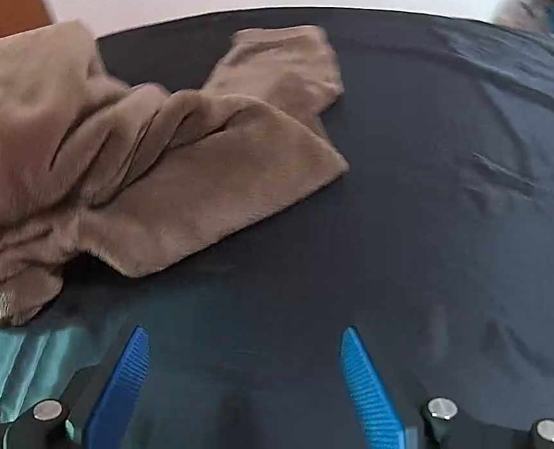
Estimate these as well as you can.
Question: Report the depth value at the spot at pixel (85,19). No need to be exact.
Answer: About 1.35m.

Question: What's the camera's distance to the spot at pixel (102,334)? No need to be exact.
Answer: About 0.22m.

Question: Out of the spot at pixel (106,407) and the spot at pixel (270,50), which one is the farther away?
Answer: The spot at pixel (270,50).

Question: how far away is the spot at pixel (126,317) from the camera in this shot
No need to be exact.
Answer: About 0.23m.

